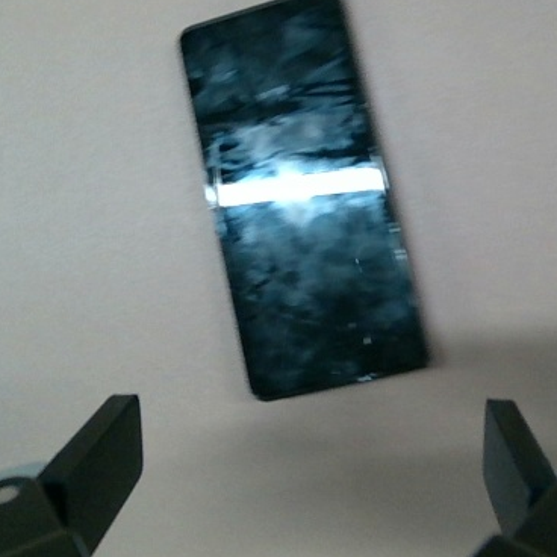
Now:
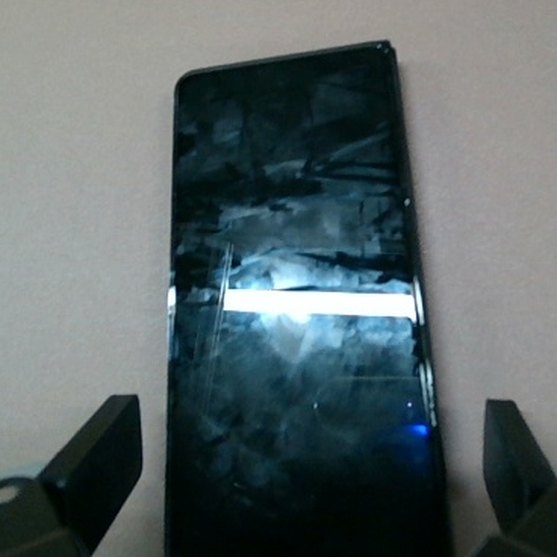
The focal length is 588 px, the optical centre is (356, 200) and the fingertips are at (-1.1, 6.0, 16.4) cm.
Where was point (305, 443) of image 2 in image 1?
[320, 275]
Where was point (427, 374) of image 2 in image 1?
[395, 219]
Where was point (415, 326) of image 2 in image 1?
[383, 190]
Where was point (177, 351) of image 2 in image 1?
[223, 231]
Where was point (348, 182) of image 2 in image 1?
[321, 97]
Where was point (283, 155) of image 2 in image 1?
[271, 83]
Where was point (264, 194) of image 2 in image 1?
[262, 115]
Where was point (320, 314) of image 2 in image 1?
[316, 195]
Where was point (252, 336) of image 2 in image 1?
[272, 214]
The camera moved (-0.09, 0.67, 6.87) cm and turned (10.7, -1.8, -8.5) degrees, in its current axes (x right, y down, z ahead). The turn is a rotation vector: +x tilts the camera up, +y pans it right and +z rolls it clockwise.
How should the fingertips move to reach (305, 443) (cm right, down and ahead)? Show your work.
In image 1: (320, 275)
Lens distortion: small
Without the rotation = (320, 275) rotated by (-10.7, 1.8, 8.5) degrees = (318, 385)
Shift in y = 385 − 443 = -58 px
Pixels from centre = 385 − 200 = 185 px
Depth = (focal length × move down − pixels from centre × move ahead) ÷ shift = (588 × 0.67 − 185 × 6.87) ÷ (-58) = (393.96 − 1270.95) ÷ (-58) = -876.99 ÷ (-58) = 15.1 cm
Right of the camera = (x − centre x) × depth ÷ focal length = (305 − 356) × 15.1 ÷ 588 = -1.3 cm
Down from the camera = (y − centre y) × depth ÷ focal length = (443 − 200) × 15.1 ÷ 588 = 6.2 cm
Offset = (right, down, depth) − fingertips = (-1.3, 6.2, 15.1) − (-1.1, 6.0, 16.4) = (-0.2, 0.2, -1.3) cm
Between the fingers? yes
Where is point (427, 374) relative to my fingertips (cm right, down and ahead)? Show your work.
In image 1: (395, 219)
Lens distortion: small
Without the rotation = (395, 219) rotated by (-10.7, 1.8, 8.5) degrees = (403, 338)
Shift in y = 338 − 374 = -36 px
Pixels from centre = 338 − 200 = 138 px
Depth = (focal length × move down − pixels from centre × move ahead) ÷ shift = (588 × 0.67 − 138 × 6.87) ÷ (-36) = (393.96 − 948.06) ÷ (-36) = -554.1 ÷ (-36) = 15.4 cm
Right of the camera = (x − centre x) × depth ÷ focal length = (427 − 356) × 15.4 ÷ 588 = 1.9 cm
Down from the camera = (y − centre y) × depth ÷ focal length = (374 − 200) × 15.4 ÷ 588 = 4.6 cm
Offset = (right, down, depth) − fingertips = (1.9, 4.6, 15.4) − (-1.1, 6.0, 16.4) = (3.0, -1.4, -1.0) cm
Between the fingers? maybe
